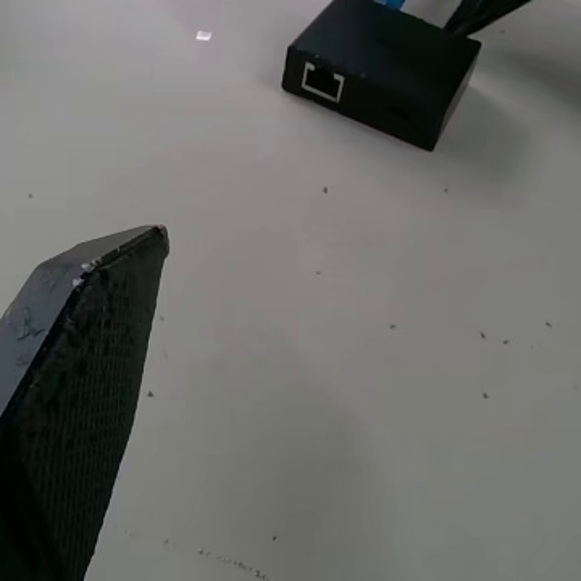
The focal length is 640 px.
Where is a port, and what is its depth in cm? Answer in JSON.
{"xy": [321, 84], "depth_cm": 21.5}
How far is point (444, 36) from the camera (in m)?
0.23
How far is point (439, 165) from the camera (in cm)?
20.9
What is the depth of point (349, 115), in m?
0.22
